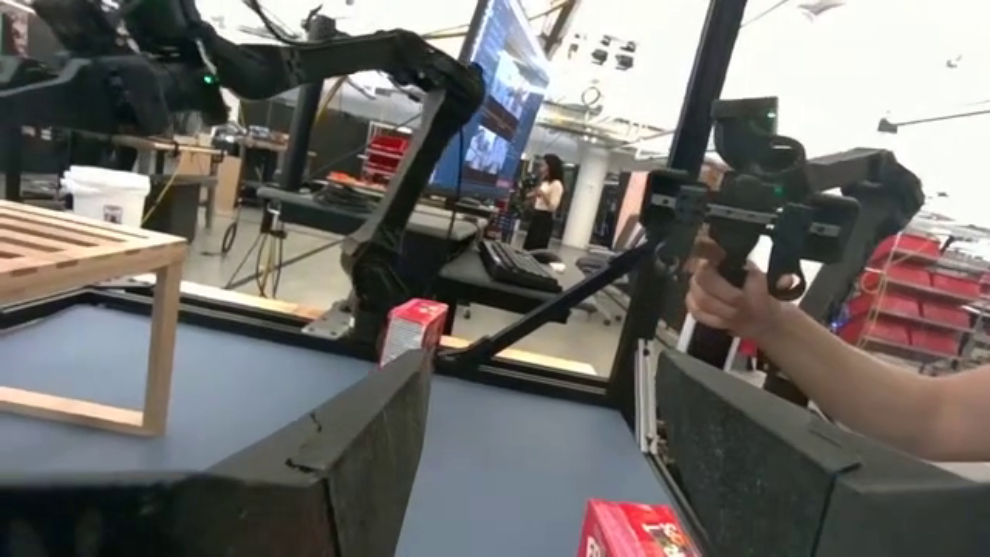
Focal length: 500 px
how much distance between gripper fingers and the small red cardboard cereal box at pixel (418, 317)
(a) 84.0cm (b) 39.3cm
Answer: b
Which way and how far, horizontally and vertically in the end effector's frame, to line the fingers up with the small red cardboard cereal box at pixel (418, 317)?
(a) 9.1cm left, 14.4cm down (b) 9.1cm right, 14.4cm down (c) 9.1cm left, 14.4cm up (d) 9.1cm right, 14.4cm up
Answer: a
